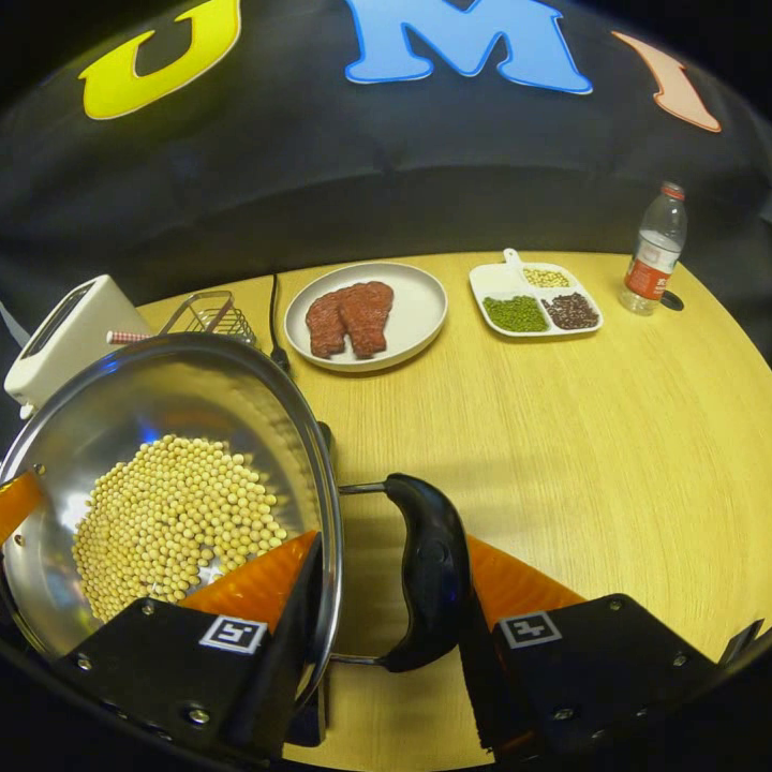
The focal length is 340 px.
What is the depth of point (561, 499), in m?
0.25
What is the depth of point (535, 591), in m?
0.08
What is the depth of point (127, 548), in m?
0.16
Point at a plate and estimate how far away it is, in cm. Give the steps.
Pixel: (418, 312)
Opposite edges: (285, 317), (444, 317)
Apparent size = 444 - 285 = 159 px
Physical size ~ 20.4 cm
Depth = focal length * physical size / apparent size = 340 * 20.4 / 159 = 43.6 cm
